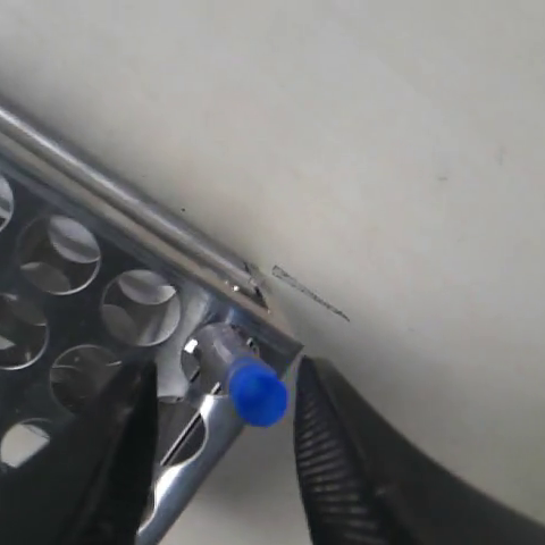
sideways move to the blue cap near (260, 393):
0.7 centimeters right
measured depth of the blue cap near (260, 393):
12.2 centimeters
